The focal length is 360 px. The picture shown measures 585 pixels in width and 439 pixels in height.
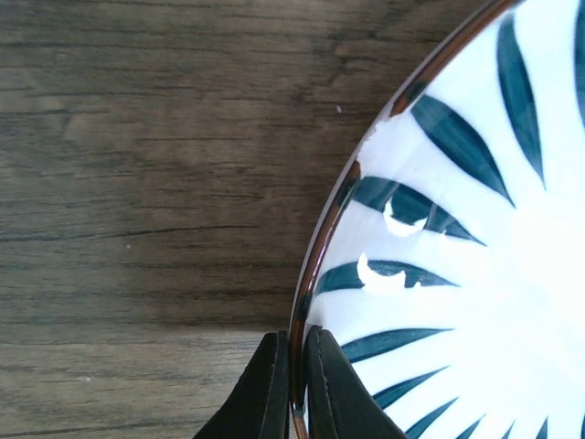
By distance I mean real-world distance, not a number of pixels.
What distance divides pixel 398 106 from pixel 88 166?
7.2cm

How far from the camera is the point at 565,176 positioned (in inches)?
3.86

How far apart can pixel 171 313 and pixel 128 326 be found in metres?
0.01

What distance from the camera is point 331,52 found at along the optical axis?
0.08 m

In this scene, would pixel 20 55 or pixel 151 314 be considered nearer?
pixel 20 55

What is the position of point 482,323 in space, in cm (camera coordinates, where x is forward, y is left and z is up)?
(10.9, -5.7, -3.1)

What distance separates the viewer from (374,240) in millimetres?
92

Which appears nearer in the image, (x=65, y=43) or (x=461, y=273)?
(x=65, y=43)

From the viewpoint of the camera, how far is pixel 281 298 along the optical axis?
0.10 meters

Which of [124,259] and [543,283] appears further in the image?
[543,283]

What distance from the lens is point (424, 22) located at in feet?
0.27

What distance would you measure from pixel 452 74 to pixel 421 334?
2.80 inches

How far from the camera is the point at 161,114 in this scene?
7.9 cm

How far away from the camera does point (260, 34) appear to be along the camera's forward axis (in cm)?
7.7

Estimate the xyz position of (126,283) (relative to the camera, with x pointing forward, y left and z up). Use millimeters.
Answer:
(91, 43, -16)

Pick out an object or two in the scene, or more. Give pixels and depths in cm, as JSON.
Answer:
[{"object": "worktop", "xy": [138, 137], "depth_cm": 7.9}, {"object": "striped plate", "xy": [475, 275], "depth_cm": 10.3}]

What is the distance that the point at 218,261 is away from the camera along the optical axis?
0.09 m

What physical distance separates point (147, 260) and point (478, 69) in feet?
0.30
